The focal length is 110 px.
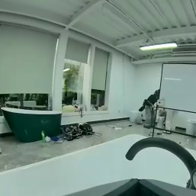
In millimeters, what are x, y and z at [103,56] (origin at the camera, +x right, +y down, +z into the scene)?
(139, -1392, 4010)

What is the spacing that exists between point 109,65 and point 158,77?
1.820 metres

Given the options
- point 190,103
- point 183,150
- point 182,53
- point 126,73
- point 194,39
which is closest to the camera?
point 183,150

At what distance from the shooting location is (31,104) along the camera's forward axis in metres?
2.920

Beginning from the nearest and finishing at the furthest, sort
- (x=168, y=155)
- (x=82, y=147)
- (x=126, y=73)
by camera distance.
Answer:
(x=168, y=155), (x=82, y=147), (x=126, y=73)

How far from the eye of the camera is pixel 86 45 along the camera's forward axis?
3579mm

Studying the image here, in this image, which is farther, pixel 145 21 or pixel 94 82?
pixel 94 82

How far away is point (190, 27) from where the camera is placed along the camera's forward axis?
1.952 m

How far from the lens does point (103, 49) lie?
12.672 ft

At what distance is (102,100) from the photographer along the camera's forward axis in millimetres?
4186

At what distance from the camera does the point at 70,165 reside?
0.652 m

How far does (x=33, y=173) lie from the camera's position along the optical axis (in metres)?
0.531

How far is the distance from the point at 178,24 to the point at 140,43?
146.9cm

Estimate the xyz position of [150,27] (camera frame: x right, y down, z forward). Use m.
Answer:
(1.183, -1.852, 2.626)

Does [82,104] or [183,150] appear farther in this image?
[82,104]

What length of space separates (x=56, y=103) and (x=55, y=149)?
1.456 metres

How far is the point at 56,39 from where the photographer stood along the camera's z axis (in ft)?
10.169

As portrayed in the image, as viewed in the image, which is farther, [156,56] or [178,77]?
[156,56]

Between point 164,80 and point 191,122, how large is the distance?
1.621 meters

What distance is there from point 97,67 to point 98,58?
301 millimetres

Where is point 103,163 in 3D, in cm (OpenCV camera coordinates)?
(1.7, 48.1, 77.9)

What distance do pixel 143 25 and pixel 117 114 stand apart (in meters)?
3.046

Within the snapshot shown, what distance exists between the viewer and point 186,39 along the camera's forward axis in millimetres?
2537
